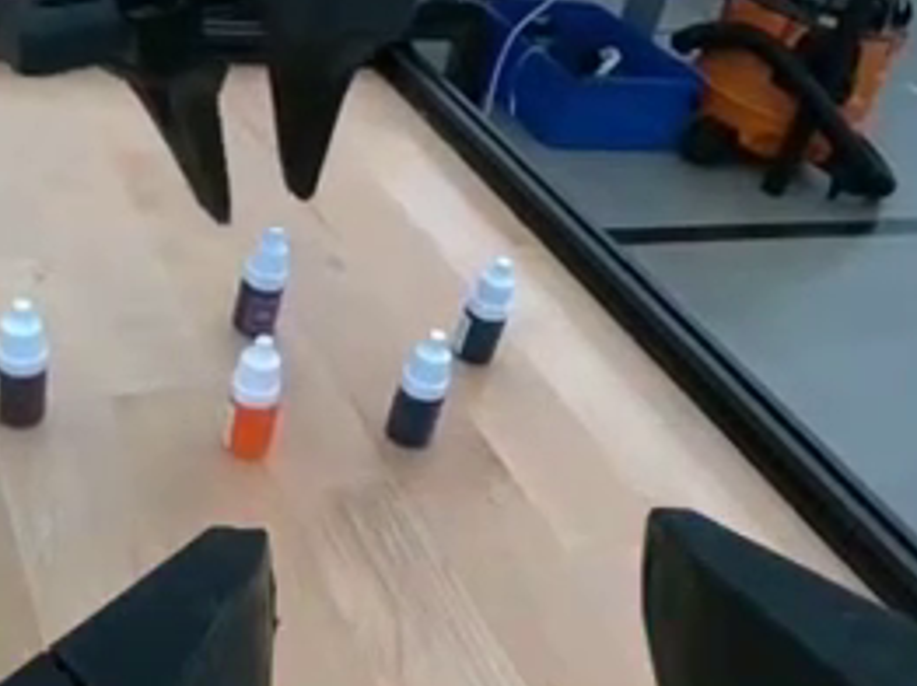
[request] If I flick the blue bin @ (x=600, y=113) sideways toward whichever left-or-right border of the image is closest, does it go left or right?
[reply] right
[request] Is the pixel column number of the small food coloring bottle @ (x=257, y=386) higher than that of the image's centre column?
[reply] no
